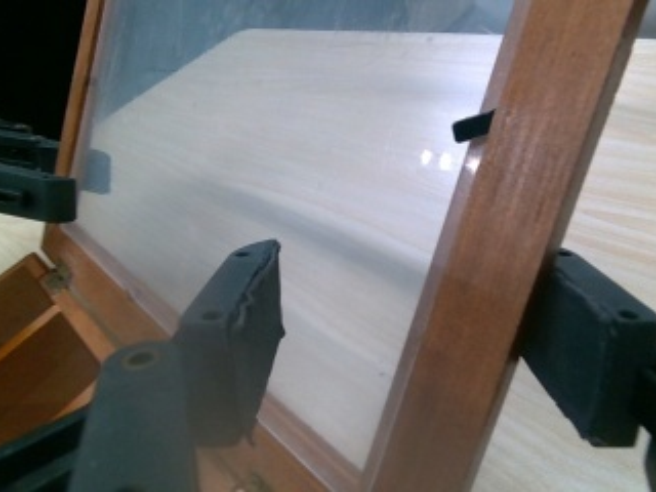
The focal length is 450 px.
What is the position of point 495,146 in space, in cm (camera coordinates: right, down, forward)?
(3.0, -1.8, 7.7)

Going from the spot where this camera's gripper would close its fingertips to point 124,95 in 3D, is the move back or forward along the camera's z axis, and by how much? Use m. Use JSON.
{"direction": "forward", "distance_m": 0.105}

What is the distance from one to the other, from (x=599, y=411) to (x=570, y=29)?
0.064 meters

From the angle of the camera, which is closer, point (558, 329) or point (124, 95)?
point (558, 329)

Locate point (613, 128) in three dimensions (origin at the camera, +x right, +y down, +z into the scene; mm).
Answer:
(165, -68, 245)

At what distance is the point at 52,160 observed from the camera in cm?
26.6

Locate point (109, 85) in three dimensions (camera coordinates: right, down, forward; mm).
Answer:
(-106, -79, 224)

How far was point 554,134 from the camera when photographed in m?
0.073

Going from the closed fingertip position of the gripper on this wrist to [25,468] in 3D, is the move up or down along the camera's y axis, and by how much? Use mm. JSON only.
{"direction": "down", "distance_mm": 22}

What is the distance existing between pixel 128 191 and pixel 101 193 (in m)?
0.022

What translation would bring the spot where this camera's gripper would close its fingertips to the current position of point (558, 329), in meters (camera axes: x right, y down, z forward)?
(0.025, 0.008, -0.035)

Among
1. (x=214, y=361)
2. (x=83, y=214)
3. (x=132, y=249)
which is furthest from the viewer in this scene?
(x=83, y=214)

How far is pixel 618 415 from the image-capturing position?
6.9cm

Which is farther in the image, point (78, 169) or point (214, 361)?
point (78, 169)

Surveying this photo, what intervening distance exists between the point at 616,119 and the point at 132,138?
26.3cm

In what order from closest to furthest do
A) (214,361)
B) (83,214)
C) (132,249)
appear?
(214,361), (132,249), (83,214)

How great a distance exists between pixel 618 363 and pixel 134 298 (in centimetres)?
17.6

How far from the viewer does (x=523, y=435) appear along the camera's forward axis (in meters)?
0.154

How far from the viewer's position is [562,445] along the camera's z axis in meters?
0.148

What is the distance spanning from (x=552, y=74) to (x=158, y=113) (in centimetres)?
17.1

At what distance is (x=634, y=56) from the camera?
11.25 inches

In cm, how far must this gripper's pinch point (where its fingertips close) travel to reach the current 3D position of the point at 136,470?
7.6

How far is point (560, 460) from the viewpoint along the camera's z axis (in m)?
0.145

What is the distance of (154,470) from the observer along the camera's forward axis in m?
0.046

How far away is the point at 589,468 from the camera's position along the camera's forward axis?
14.1 cm

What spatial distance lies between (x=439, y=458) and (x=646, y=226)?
0.179m

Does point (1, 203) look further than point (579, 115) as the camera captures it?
Yes
